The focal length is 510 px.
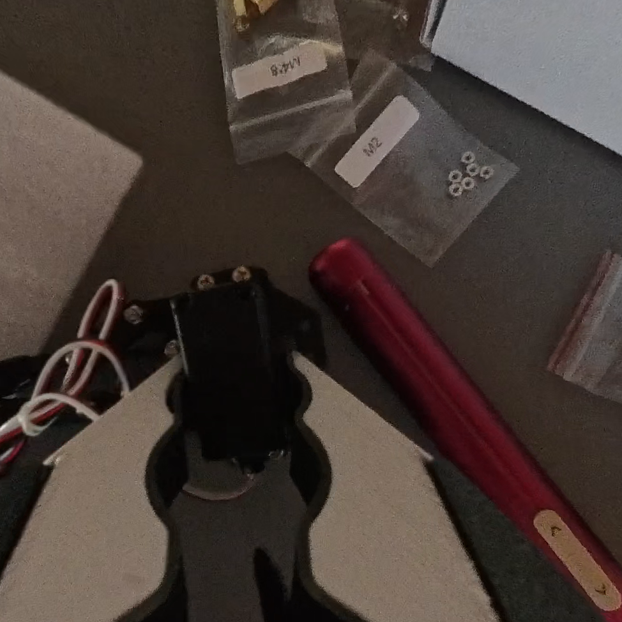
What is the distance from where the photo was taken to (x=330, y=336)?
0.557 feet

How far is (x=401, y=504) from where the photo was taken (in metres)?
0.083

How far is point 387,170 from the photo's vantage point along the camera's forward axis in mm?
183

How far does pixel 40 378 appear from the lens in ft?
0.456

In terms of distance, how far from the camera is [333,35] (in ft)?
0.623

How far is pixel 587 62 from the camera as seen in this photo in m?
0.163

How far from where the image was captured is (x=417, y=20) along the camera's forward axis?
19.2 centimetres

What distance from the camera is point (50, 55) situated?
191mm

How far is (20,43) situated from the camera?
0.192 metres

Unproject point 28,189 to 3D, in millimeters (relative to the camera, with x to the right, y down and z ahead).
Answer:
(-99, -40, 179)
